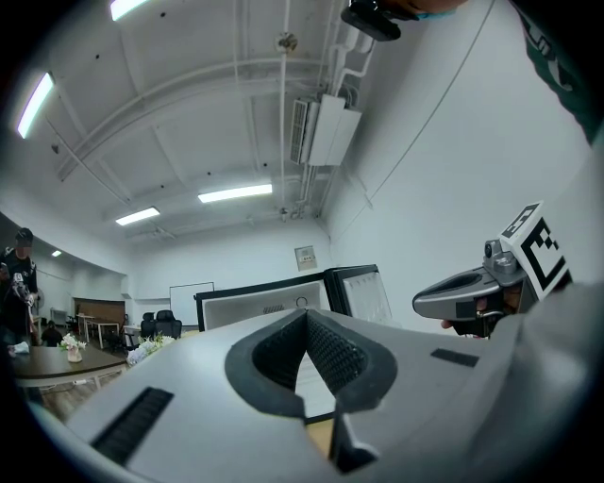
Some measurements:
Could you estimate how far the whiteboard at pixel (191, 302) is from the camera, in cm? 243.8cm
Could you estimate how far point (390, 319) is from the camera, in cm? 53.6cm
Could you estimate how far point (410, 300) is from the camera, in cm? 141.2cm
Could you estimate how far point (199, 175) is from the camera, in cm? 213.9cm
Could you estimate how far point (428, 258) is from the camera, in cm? 116.0cm
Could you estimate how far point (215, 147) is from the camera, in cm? 181.4cm
